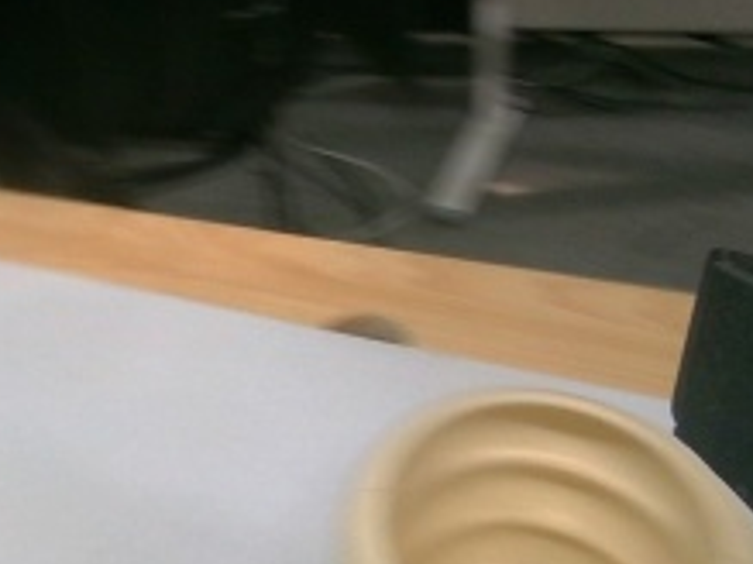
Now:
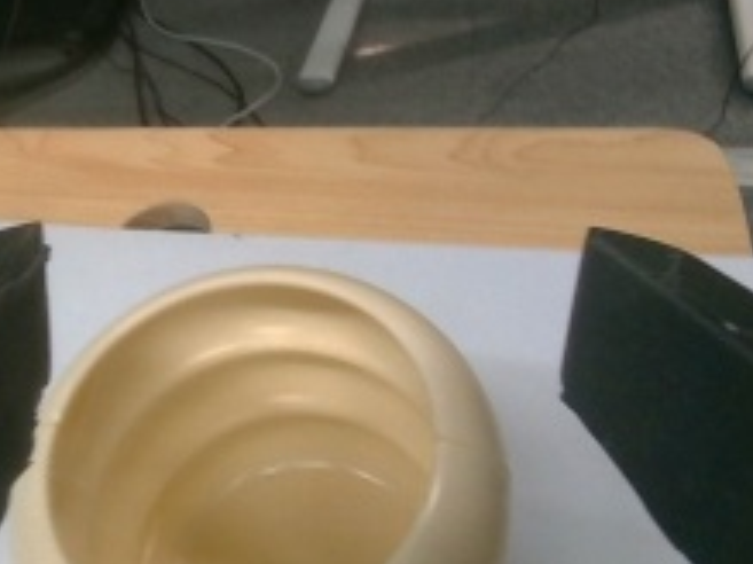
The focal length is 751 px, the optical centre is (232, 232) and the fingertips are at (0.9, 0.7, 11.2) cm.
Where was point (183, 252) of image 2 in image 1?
[402, 362]
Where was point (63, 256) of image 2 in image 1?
[279, 347]
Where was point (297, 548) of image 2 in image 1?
out of view
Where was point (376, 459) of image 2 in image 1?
out of view
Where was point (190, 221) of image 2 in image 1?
[395, 335]
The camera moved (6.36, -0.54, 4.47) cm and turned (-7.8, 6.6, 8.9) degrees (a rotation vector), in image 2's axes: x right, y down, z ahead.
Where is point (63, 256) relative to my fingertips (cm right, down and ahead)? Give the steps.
Match in image 1: (279, 347)
Lens distortion: small
Without the rotation = (279, 347) rotated by (7.8, -6.6, -8.9) degrees = (202, 242)
Disparity in x = 202 - 63 = 139 px
Pixels from centre = 202 - 232 = -30 px
Depth = (focal length × move right - pixels from centre × move ahead) / disparity = (751 × 6.36 - (-30) × 4.47) / 139 = (4776.36 - (-134.1)) / 139 = 4910.46 / 139 = 35.3 cm
Right of the camera = (x - centre x) × depth / focal length = (63 - 232) × 35.3 / 751 = -7.9 cm
Down from the camera = (y - centre y) × depth / focal length = (256 - 232) × 35.3 / 751 = 1.1 cm
From the fingertips = (right, down, depth) - fingertips = (-7.9, 1.1, 35.3) - (0.9, 0.7, 11.2) = (-8.8, 0.4, 24.1) cm
If I closed now, would that point be between the fingertips? no
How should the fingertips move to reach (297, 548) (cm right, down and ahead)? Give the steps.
Match in image 1: out of view, so can't triangulate
Depth by eye ≈ 22.6 cm
Right of the camera = (x - centre x) × depth / focal length = (297 - 232) × 22.6 / 751 = 2.0 cm
Down from the camera = (y - centre y) × depth / focal length = (548 - 232) × 22.6 / 751 = 9.5 cm
From the fingertips = (right, down, depth) - fingertips = (2.0, 9.5, 22.6) - (0.9, 0.7, 11.2) = (1.1, 8.8, 11.4) cm
If I closed now, would that point be between the fingertips? no
